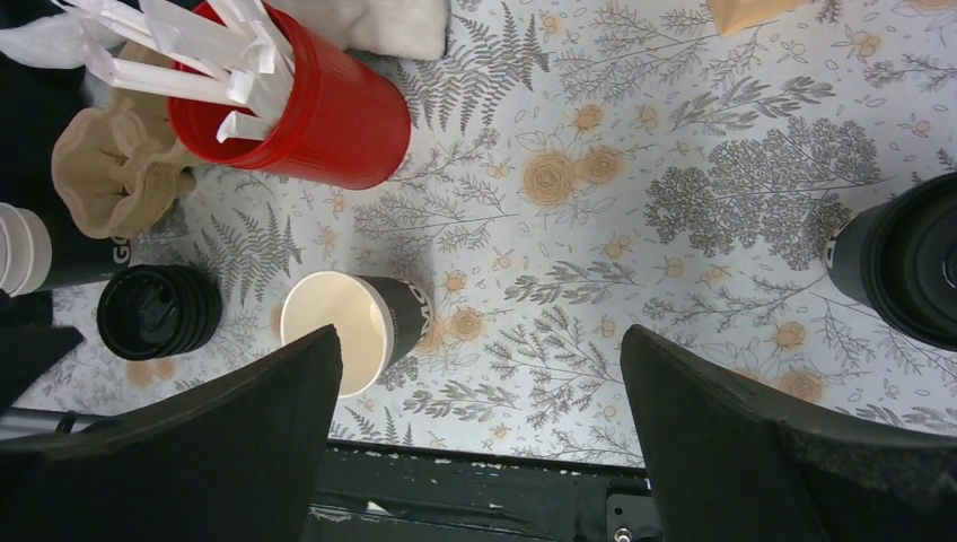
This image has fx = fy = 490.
[INFO] gripper approach distance the black lid at pixel 903,265 (mm): 71
[INFO] the black lid at pixel 903,265 offset from gripper (L/R) (mm; positive means right): +202
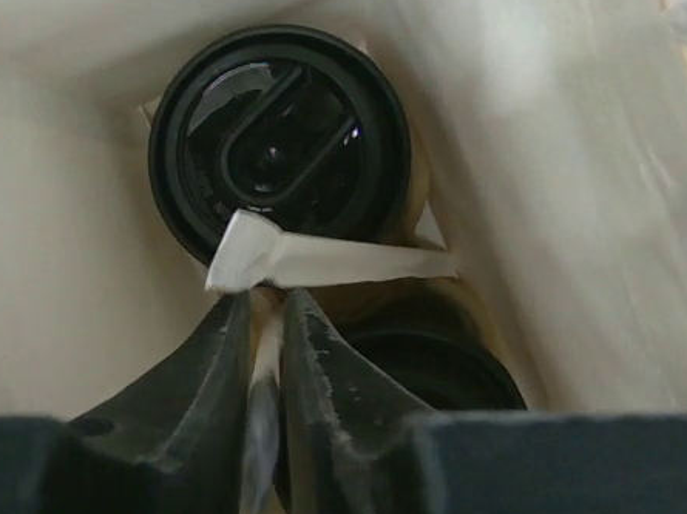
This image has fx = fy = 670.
[INFO] gripper approach distance the white paper-wrapped straw at pixel 341,257 (mm): 27
[INFO] the white paper-wrapped straw at pixel 341,257 offset from gripper (L/R) (mm; positive means right): +20
